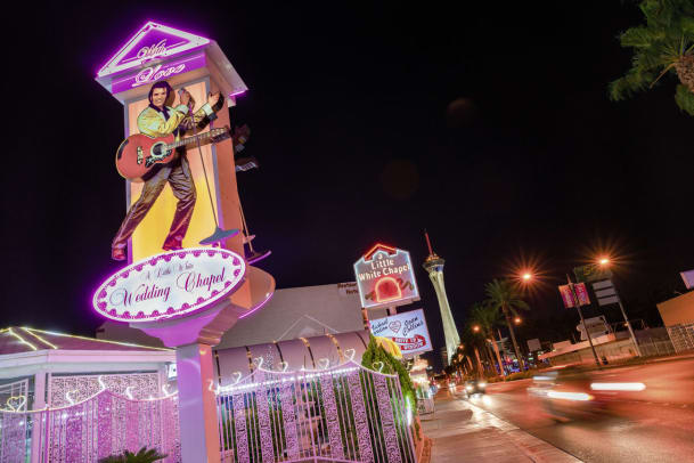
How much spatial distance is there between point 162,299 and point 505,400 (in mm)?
25824

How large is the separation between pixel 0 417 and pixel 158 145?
24.6 ft

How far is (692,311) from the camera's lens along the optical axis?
144 ft

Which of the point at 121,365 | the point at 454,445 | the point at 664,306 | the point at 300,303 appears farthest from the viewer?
the point at 664,306

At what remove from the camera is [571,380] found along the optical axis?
111ft

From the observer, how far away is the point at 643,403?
1677 cm

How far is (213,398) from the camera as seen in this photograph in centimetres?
940

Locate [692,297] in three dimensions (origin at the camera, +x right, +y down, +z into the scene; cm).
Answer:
(3181, 604, 4425)

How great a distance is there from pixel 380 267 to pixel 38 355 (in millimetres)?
20913

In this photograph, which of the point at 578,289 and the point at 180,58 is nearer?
the point at 180,58

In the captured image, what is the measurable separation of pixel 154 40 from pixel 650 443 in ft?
48.6

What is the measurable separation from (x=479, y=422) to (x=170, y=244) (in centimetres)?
1468

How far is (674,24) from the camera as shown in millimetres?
16688

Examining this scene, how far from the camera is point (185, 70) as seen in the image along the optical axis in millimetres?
11227

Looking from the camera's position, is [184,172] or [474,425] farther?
[474,425]

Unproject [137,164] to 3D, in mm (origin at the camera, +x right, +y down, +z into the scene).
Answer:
(-4659, -1481, 10672)

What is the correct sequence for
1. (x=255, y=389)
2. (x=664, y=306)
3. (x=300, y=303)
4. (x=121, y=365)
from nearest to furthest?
(x=255, y=389), (x=121, y=365), (x=300, y=303), (x=664, y=306)

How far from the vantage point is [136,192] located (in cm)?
1070

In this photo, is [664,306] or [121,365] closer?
[121,365]

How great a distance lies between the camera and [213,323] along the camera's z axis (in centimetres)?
930

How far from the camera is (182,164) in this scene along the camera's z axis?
1047cm

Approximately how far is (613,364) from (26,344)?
43423mm

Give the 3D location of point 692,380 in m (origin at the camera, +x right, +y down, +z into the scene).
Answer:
(14.13, 6.09, 19.66)
